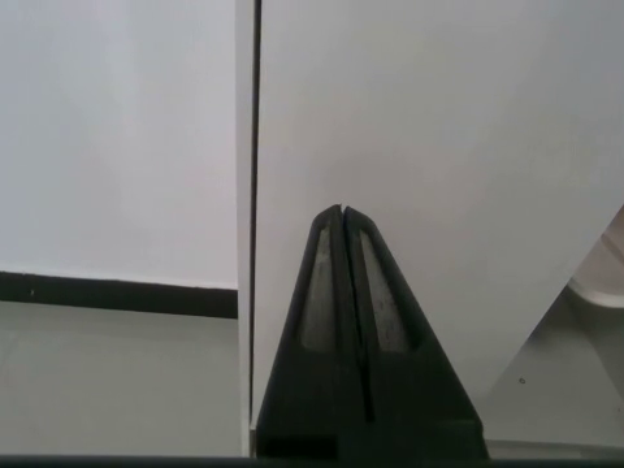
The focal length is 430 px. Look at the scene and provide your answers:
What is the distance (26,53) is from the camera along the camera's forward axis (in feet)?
1.503

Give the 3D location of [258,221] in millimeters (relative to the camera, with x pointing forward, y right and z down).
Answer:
(254, -32, -7)

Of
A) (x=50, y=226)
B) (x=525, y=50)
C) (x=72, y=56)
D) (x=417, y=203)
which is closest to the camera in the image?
(x=525, y=50)

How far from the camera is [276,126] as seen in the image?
216 mm

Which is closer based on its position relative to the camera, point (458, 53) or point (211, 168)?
point (458, 53)

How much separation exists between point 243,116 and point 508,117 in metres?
0.135

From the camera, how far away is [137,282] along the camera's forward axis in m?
0.664

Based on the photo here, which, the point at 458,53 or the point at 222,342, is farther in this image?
the point at 222,342

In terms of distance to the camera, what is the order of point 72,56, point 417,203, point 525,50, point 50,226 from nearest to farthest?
point 525,50 → point 417,203 → point 72,56 → point 50,226

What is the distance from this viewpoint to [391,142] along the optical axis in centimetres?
22.5

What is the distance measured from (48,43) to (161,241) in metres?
0.277

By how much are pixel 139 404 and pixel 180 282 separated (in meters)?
0.183

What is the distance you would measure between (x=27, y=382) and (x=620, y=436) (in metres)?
0.779

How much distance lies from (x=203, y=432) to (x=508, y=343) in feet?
1.402

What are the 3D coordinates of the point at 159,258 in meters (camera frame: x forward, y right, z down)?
(0.637, -0.230, 0.036)

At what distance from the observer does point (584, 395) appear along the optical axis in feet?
1.747

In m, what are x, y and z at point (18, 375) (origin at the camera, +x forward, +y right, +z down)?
(0.610, -0.427, 0.205)

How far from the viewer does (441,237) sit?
27.0 cm

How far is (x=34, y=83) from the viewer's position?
47.8 cm

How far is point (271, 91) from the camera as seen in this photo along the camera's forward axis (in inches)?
8.03

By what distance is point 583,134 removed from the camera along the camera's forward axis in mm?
227

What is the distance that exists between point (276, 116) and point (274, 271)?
108 millimetres

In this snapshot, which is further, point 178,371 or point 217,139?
point 178,371
